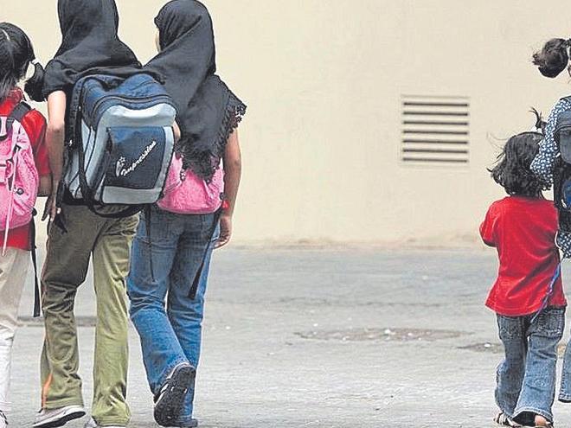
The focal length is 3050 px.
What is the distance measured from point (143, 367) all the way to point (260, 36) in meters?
13.6

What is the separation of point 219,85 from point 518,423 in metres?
2.06

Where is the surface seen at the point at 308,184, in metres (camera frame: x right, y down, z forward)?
(0.24, -0.31, 31.72)

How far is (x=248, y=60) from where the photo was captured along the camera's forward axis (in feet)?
103

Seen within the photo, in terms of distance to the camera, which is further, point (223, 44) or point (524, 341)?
point (223, 44)

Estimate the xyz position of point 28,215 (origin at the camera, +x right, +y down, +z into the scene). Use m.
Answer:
(-1.08, 0.01, 12.78)

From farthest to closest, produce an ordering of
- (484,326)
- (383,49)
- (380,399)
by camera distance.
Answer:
(383,49) > (484,326) > (380,399)

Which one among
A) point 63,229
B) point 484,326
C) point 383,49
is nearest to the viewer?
point 63,229

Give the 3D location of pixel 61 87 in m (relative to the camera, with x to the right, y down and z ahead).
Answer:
(-0.93, -0.52, 12.64)

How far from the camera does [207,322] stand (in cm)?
2285

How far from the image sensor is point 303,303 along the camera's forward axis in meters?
24.8

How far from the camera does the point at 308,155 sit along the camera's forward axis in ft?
104

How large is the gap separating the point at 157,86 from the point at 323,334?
902 centimetres

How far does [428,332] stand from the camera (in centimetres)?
2179

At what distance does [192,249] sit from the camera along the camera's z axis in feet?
45.9

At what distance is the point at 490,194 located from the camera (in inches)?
1232

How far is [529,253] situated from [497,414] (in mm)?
1156

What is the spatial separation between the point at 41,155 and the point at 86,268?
2.30ft

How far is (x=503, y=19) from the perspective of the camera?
3105cm

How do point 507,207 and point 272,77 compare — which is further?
point 272,77

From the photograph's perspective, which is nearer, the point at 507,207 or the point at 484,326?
the point at 507,207

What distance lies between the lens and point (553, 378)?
13745mm

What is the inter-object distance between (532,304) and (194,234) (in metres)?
1.57
